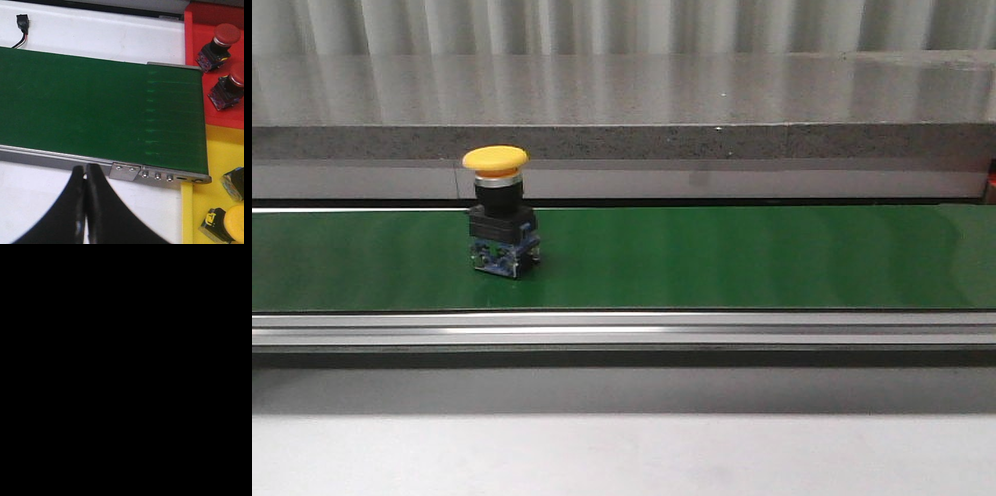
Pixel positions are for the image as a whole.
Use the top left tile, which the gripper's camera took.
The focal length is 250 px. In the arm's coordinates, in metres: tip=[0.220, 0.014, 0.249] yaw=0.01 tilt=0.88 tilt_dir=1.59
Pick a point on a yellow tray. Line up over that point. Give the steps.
Yellow tray: pixel (219, 153)
Where the gripper would land: (94, 226)
Error right in the picture ≈ 0.184 m
Error up in the picture ≈ 0.102 m
Picture right, in the arm's axes = (cos(yaw), sin(yaw)) = (cos(0.01), sin(0.01)) = (1.000, 0.010)
Picture up, in the arm's axes = (-sin(yaw), cos(yaw)) = (-0.010, 1.000)
Move = error right * picture right + error up * picture up = 0.184 * (1.000, 0.010) + 0.102 * (-0.010, 1.000) = (0.183, 0.104) m
New position = tip + move = (0.220, 0.014) + (0.183, 0.104) = (0.403, 0.118) m
Distance to move = sqrt(0.183^2 + 0.104^2) = 0.210 m
Lined up to begin with (within 0.02 m)? 0.210 >= 0.02, so no
